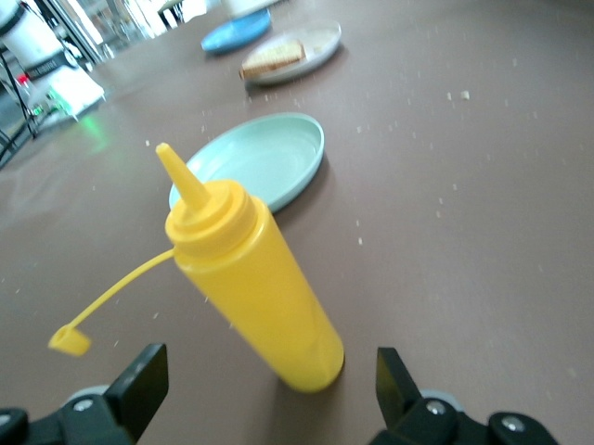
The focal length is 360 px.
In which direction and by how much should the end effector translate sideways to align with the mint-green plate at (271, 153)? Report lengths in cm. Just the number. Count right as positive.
-2.2

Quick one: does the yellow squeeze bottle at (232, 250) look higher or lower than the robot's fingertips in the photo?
higher

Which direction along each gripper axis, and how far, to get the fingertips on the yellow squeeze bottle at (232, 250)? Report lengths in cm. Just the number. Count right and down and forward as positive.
-1.6, -5.1, -1.4

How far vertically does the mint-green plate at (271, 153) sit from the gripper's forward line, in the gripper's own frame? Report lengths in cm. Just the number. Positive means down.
-11.5

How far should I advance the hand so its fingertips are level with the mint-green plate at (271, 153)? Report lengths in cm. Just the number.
30.9

